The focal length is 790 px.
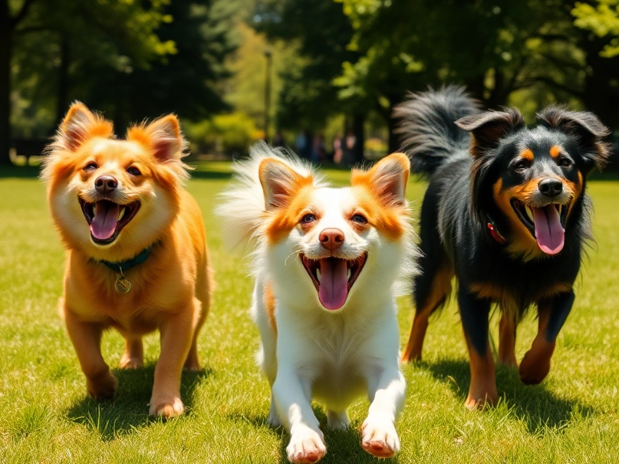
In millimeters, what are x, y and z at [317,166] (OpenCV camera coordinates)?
(51, -416, 5030)

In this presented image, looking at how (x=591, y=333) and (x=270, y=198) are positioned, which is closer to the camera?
(x=270, y=198)

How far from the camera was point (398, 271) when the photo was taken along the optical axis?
3773 millimetres

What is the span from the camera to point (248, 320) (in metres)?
6.82

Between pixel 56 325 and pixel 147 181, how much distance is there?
2.49 meters

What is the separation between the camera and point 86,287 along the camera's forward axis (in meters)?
4.49

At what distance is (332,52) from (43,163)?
37.4 metres

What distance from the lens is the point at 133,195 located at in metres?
4.33

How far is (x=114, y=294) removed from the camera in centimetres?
448

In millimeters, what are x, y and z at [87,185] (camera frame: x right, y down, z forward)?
(-1197, -253, 4314)

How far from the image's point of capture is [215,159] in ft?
206

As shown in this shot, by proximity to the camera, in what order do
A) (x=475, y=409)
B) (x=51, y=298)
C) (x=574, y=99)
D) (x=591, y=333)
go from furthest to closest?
1. (x=574, y=99)
2. (x=51, y=298)
3. (x=591, y=333)
4. (x=475, y=409)

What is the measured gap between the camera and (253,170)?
15.4ft

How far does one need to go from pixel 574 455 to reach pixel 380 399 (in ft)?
3.17

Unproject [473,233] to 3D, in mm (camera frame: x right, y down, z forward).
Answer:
(988, 9, 4695)

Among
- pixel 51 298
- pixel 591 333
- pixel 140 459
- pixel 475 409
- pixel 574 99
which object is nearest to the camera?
pixel 140 459

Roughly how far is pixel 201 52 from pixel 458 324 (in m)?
38.7

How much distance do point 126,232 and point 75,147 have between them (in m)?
0.69

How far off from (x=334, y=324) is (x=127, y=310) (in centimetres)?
138

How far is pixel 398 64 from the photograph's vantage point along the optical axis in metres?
32.2

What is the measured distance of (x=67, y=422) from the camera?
4.12 metres

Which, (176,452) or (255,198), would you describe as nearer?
(176,452)

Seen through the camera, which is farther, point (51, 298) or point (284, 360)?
point (51, 298)
